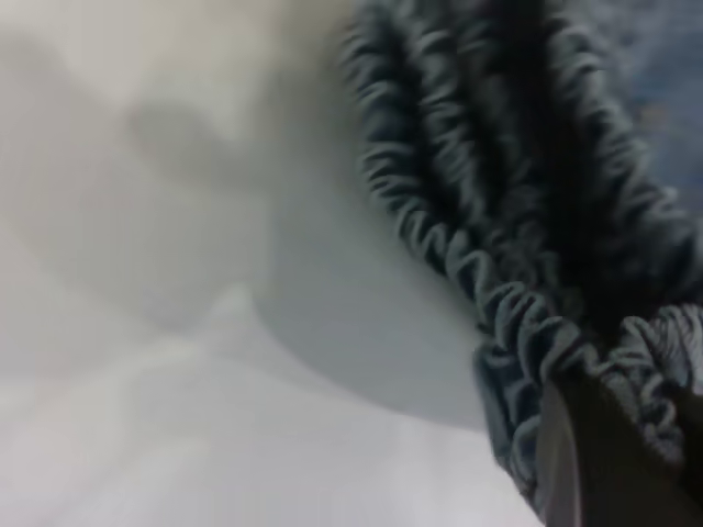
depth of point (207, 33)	7.0 inches
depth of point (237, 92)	7.4 inches
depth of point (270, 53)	7.5 inches
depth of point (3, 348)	6.8 inches
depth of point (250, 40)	7.3 inches
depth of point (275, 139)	7.8 inches
